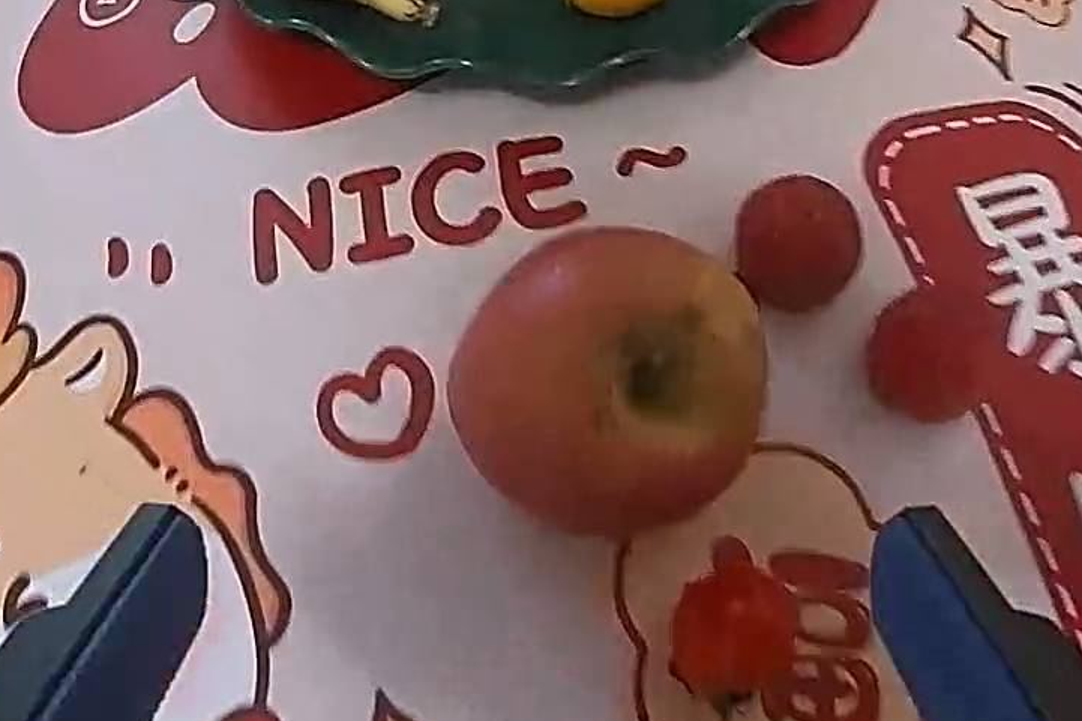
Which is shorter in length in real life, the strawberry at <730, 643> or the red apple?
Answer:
strawberry
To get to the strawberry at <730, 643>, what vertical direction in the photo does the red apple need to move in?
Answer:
down
